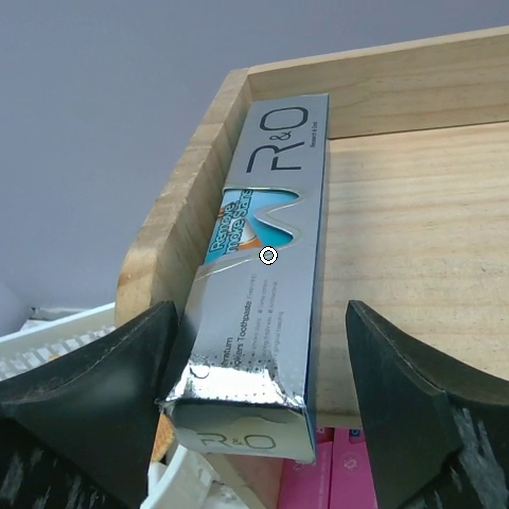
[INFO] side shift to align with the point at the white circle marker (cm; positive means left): -0.4
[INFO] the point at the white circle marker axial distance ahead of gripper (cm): 1.7
